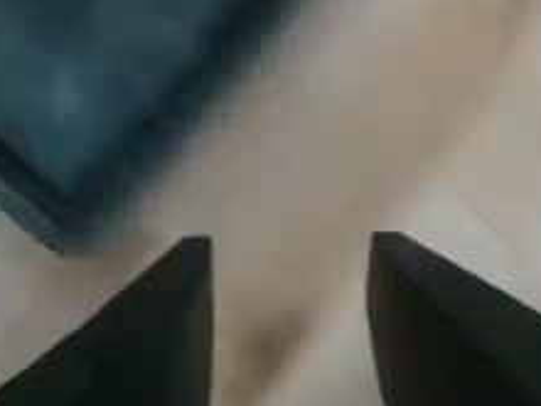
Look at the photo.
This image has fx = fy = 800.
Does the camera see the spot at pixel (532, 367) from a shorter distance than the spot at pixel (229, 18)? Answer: yes
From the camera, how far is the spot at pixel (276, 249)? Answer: 20.4 cm
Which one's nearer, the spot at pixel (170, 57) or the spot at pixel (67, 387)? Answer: the spot at pixel (67, 387)
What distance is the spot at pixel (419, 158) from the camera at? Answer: 21.7 cm
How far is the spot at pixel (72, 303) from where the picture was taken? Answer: 19.0 cm
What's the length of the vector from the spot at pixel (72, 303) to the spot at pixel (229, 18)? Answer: 8.3 cm
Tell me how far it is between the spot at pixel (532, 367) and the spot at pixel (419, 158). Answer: 15.0 cm
